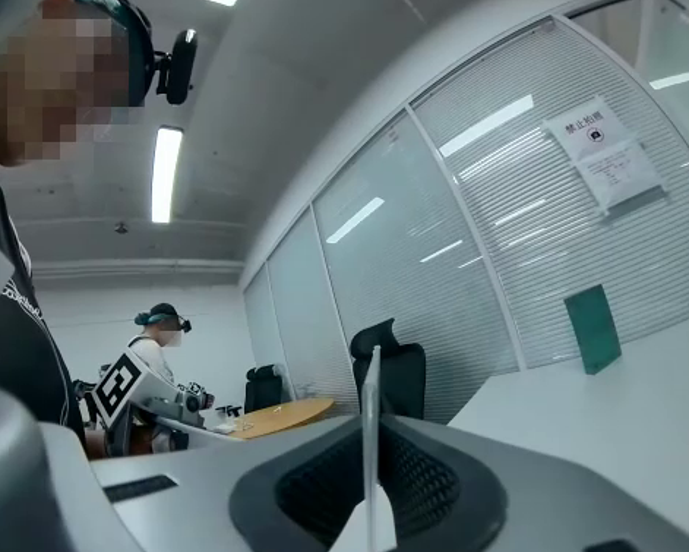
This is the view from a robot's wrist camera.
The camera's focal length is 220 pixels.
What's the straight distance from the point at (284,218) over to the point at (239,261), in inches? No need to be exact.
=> 61in
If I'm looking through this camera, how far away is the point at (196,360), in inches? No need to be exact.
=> 111in
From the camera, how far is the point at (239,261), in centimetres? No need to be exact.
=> 345cm
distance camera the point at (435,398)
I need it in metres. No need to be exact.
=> 1.01m
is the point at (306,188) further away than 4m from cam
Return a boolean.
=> false
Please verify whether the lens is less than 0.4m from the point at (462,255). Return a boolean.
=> false
